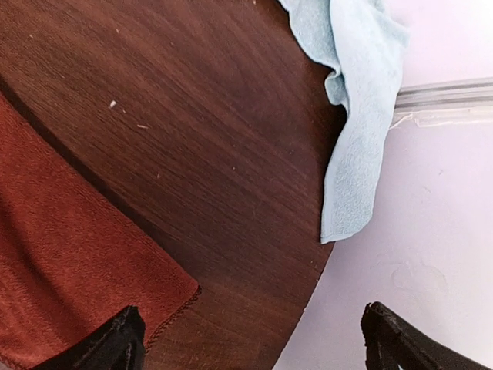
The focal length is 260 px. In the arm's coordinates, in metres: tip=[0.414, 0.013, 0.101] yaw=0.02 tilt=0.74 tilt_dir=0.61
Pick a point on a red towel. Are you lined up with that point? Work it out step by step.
Red towel: at (78, 262)
Going straight down, the gripper lands at: (176, 267)
Offset right in the picture ~ -0.062 m
Offset up in the picture ~ 0.010 m
Picture right, in the arm's axes = (cos(yaw), sin(yaw)) = (cos(0.02), sin(0.02)) = (1.000, 0.020)
Picture up, in the arm's axes = (-sin(yaw), cos(yaw)) = (-0.020, 1.000)
Move = offset right * picture right + offset up * picture up = -0.062 * (1.000, 0.020) + 0.010 * (-0.020, 1.000) = (-0.062, 0.009) m
Goal = tip + move = (0.414, 0.013) + (-0.062, 0.009) = (0.352, 0.022) m
Distance to move = sqrt((-0.062)**2 + 0.009**2) = 0.063 m
Lined up (within 0.02 m)? 0.063 >= 0.02, so no
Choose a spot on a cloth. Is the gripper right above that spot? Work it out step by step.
Cloth: at (350, 36)
Going straight down, the gripper lands at: (176, 267)
Offset right in the picture ~ 0.182 m
Offset up in the picture ~ 0.208 m
Picture right, in the arm's axes = (cos(yaw), sin(yaw)) = (cos(0.02), sin(0.02)) = (1.000, 0.020)
Picture up, in the arm's axes = (-sin(yaw), cos(yaw)) = (-0.020, 1.000)
Move = offset right * picture right + offset up * picture up = 0.182 * (1.000, 0.020) + 0.208 * (-0.020, 1.000) = (0.178, 0.212) m
Goal = tip + move = (0.414, 0.013) + (0.178, 0.212) = (0.592, 0.225) m
Distance to move = sqrt(0.178**2 + 0.212**2) = 0.277 m
Lined up (within 0.02 m)? 0.277 >= 0.02, so no
